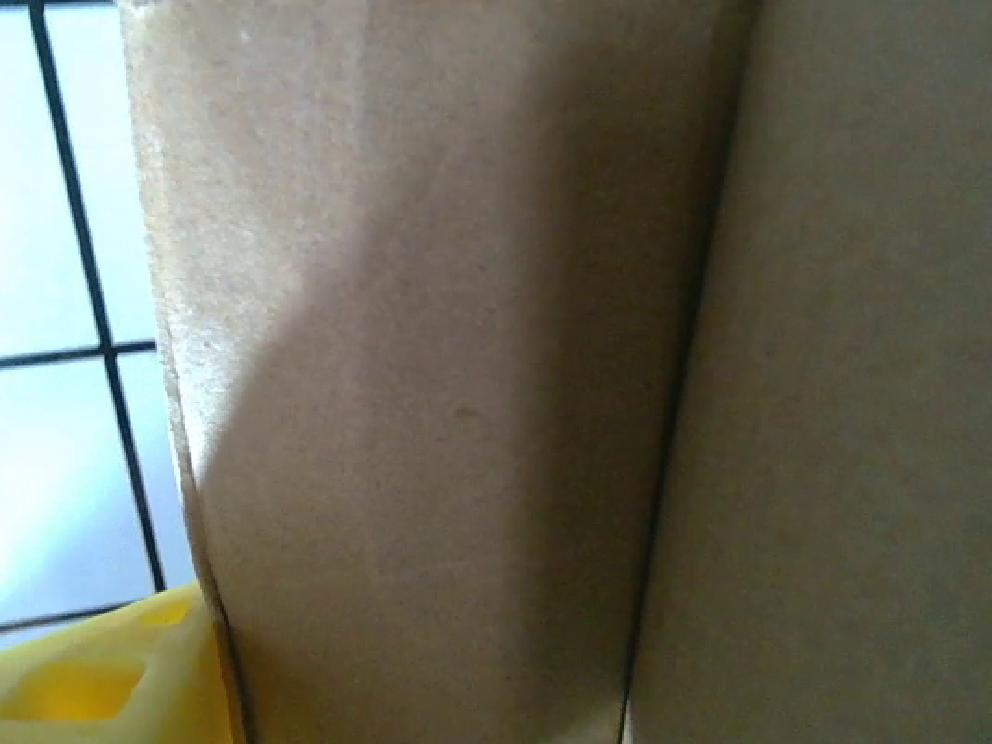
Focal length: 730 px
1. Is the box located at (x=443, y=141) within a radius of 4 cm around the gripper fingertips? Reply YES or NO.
NO
